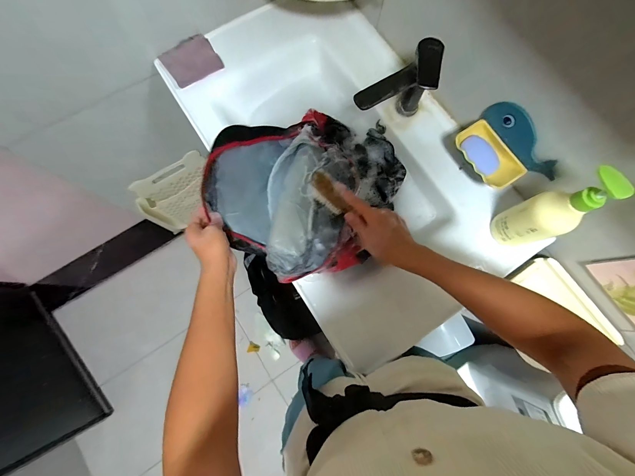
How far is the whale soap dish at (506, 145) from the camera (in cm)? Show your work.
Edges: (502, 101), (551, 181)
Real span ≈ 16.3 cm
Span in the image = √((551 - 502)² + (181 - 101)²) = 94 px
Focal length ≈ 270 px
Distance from the camera = focal length · real span / span in the image = 270 · 16.3 / 94 = 46.8 cm
